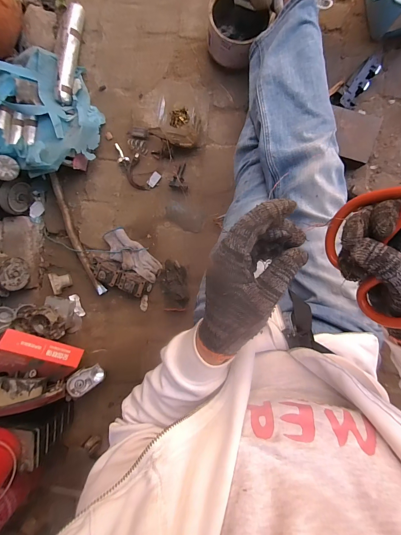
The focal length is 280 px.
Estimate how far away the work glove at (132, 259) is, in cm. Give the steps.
Endpoints: (104, 234), (155, 279)
Physical span ≈ 21.5 cm
Span in the image = √((155 − 104)² + (279 − 234)²) = 68 px
Depth = focal length × physical span / span in the image = 280 × 21.5 / 68 = 88.5 cm
